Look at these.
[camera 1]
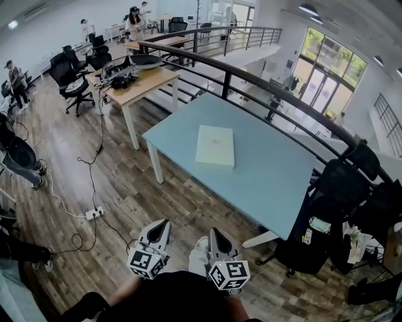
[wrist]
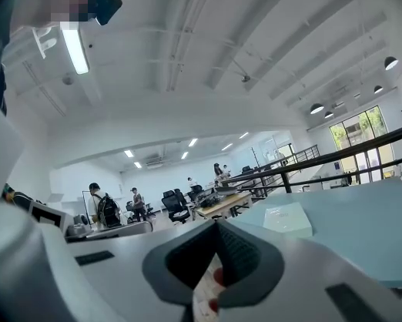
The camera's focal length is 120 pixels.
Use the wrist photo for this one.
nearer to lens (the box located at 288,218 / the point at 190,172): the box located at 288,218
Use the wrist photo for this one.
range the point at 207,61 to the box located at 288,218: 3.20 m
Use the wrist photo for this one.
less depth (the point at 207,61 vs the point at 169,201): the point at 207,61
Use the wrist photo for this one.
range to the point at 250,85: 3.28 m
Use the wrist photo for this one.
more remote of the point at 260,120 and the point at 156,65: the point at 260,120
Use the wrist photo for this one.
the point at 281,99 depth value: 4.18 m
